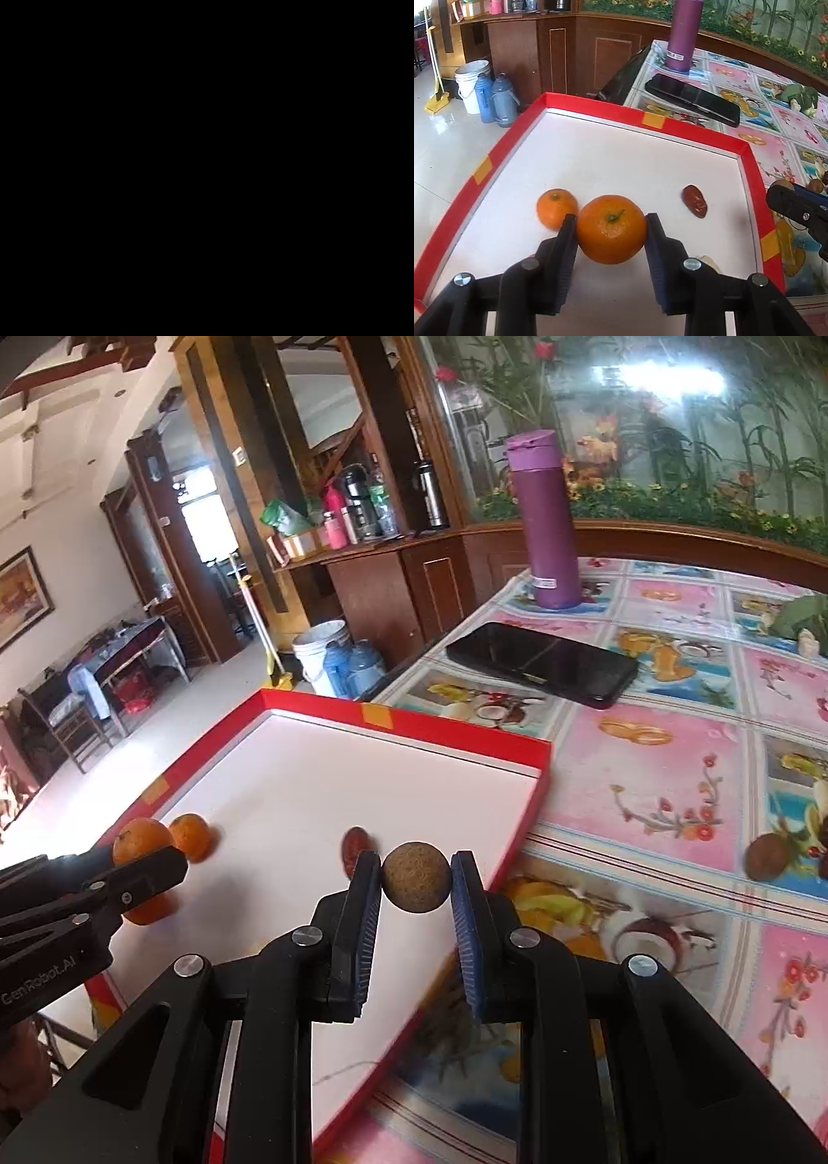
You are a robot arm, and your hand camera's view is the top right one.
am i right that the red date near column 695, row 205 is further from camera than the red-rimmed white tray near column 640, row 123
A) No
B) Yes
A
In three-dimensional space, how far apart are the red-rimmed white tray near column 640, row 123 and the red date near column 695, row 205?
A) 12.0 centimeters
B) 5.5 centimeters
A
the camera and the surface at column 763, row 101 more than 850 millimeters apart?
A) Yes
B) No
B
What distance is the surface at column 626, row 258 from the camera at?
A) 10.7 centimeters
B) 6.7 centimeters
A
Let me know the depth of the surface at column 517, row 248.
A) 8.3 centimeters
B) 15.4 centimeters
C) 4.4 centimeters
B
